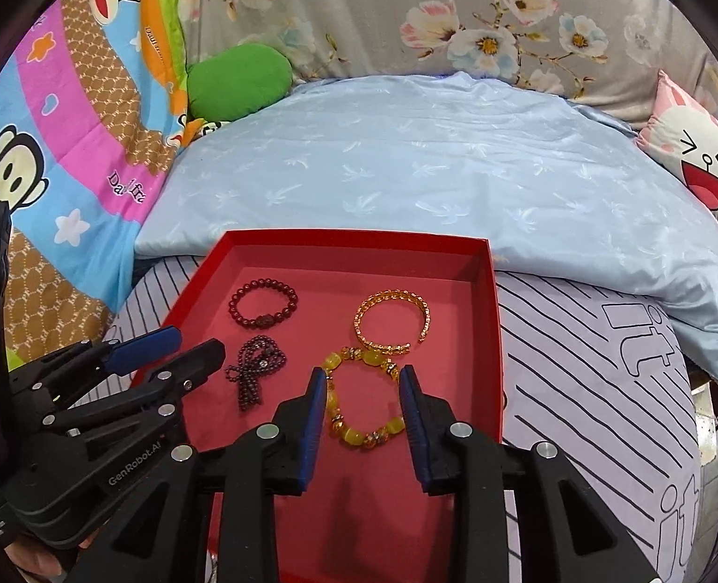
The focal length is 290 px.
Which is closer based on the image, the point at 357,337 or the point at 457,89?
the point at 357,337

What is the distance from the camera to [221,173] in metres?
0.392

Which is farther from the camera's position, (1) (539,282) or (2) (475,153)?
(2) (475,153)

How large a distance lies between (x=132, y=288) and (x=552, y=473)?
18.55 inches

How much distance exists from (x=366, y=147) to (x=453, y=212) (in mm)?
191

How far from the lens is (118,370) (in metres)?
0.118

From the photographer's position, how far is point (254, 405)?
19.1cm

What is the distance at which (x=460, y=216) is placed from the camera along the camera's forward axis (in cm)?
25.2

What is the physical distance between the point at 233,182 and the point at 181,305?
0.223 meters

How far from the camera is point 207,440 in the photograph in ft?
0.568

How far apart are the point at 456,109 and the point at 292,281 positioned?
525 mm

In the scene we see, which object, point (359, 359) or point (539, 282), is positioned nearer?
point (359, 359)

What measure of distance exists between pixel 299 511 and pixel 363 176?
32.5 centimetres

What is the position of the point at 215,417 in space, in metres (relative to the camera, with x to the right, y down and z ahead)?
(-0.109, 0.094, 0.186)

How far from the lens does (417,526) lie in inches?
4.91

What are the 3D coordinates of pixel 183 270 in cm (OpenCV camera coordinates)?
(-21.6, -2.8, 31.0)

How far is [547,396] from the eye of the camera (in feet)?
0.536

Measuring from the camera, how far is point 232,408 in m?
0.190

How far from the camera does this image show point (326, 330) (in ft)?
0.746

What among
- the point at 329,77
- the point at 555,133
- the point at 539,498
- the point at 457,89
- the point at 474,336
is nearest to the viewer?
the point at 539,498

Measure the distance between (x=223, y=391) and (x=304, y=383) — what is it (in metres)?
0.068

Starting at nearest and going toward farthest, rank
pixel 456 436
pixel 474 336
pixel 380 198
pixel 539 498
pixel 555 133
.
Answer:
pixel 539 498
pixel 456 436
pixel 474 336
pixel 380 198
pixel 555 133

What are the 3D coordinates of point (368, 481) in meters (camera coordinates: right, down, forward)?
(0.005, 0.115, 0.148)
